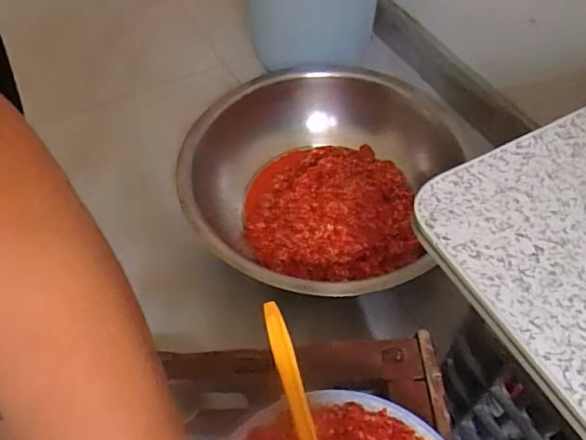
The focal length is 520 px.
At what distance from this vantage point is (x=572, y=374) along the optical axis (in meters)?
0.31

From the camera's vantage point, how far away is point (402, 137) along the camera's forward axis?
81.1 centimetres

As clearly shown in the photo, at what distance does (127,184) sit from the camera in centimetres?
81.1

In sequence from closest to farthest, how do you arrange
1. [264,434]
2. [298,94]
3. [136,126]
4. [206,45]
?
[264,434] → [298,94] → [136,126] → [206,45]

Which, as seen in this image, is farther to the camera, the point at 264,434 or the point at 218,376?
the point at 218,376

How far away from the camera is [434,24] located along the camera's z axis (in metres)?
0.93

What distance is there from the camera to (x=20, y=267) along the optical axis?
0.698 ft

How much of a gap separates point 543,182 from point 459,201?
7.0cm

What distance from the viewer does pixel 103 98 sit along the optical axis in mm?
934

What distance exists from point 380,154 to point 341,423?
0.53 metres

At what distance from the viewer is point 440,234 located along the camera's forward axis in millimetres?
370

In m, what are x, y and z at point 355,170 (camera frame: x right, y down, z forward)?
(0.087, -0.068, 0.726)

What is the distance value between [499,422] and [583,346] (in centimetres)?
13.5

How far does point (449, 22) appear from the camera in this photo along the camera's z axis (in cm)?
91.4

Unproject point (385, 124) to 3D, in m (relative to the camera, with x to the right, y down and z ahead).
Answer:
(0.144, -0.148, 0.813)

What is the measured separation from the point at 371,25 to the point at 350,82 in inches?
9.66

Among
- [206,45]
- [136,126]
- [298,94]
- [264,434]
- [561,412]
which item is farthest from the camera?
[206,45]

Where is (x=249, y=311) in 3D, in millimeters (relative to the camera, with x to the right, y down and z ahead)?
(-64, 135, 772)

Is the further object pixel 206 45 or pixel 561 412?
pixel 206 45

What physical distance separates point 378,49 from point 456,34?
15.1cm

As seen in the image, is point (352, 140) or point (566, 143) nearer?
point (566, 143)

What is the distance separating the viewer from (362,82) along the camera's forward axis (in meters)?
0.81

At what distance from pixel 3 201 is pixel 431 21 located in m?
0.87
